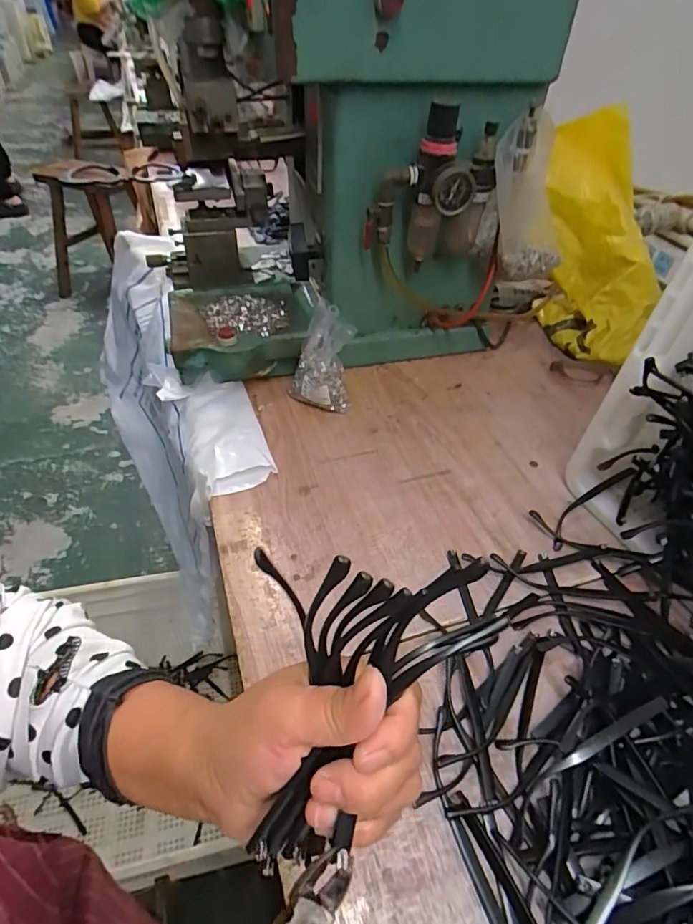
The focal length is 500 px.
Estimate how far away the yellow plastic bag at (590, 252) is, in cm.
69.7
